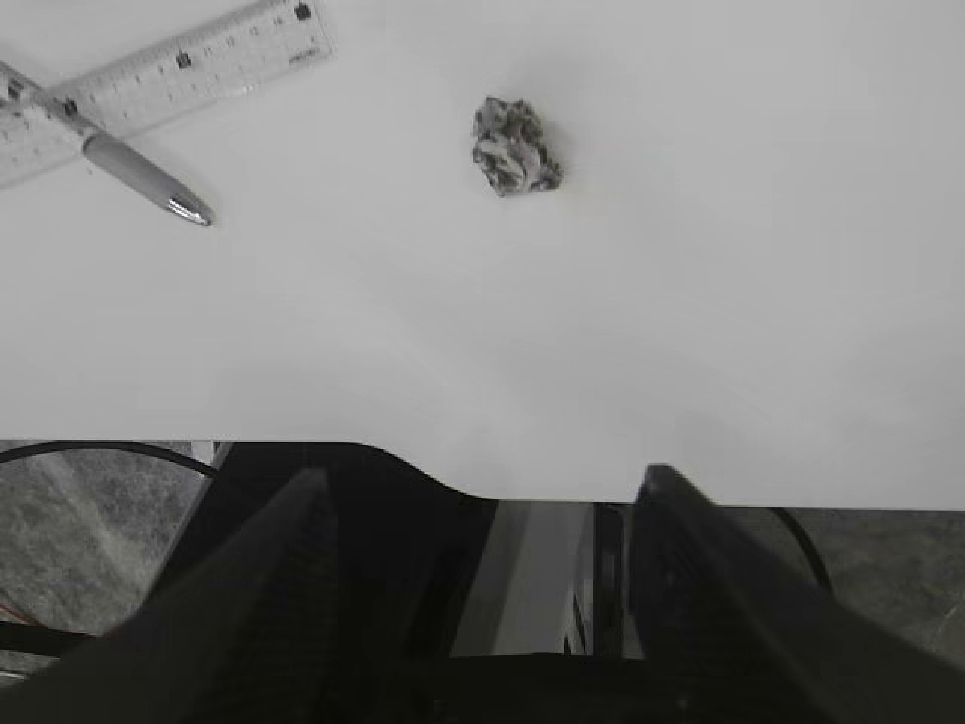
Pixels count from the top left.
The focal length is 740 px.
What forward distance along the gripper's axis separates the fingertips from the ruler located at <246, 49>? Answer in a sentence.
The approach-axis offset between the TCP and the ruler located at <246, 49> is 20.6 centimeters.
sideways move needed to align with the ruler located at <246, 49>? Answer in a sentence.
The horizontal offset in the image from the tool tip to the ruler located at <246, 49> is 8.4 centimeters left.
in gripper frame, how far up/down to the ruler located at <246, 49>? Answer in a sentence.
The up/down move of the end effector in its own frame that lines it up with the ruler located at <246, 49> is 5.4 centimeters up.
